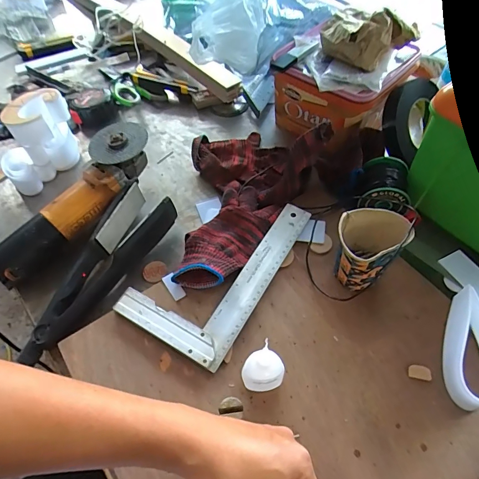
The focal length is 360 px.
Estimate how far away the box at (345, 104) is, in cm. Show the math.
Edges: (274, 90), (417, 69)
Physical size: about 25.4 cm
Apparent size = sqrt((417 - 274)^2 + (90 - 69)^2) = 145 px
Depth = focal length * physical size / apparent size = 360 * 25.4 / 145 = 63.1 cm
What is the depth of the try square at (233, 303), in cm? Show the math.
Edges: (291, 204), (192, 360)
Physical size: about 24.9 cm
Apparent size = sqrt((291 - 192)^2 + (360 - 204)^2) = 185 px
Depth = focal length * physical size / apparent size = 360 * 24.9 / 185 = 48.5 cm
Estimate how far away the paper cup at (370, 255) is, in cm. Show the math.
Edges: (364, 207), (363, 289)
Physical size: about 10.0 cm
Apparent size = sqrt((364 - 363)^2 + (289 - 207)^2) = 82 px
Depth = focal length * physical size / apparent size = 360 * 10.0 / 82 = 43.9 cm
